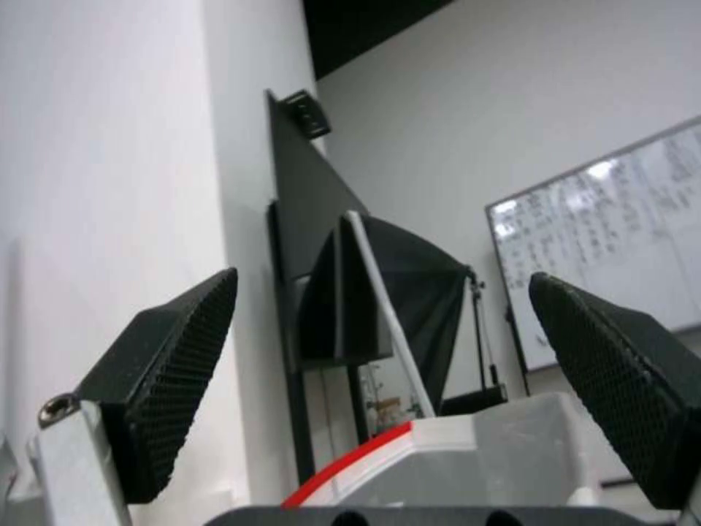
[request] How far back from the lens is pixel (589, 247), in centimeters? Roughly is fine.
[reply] 224 centimeters
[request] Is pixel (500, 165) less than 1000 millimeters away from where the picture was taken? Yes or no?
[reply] no
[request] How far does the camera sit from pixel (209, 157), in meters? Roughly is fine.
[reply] 1.06 meters
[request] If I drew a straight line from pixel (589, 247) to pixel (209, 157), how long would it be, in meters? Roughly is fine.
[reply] 2.28 meters
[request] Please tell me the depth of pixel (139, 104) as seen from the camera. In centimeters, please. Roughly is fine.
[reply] 117 centimeters
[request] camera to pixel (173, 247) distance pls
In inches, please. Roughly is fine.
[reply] 41 inches
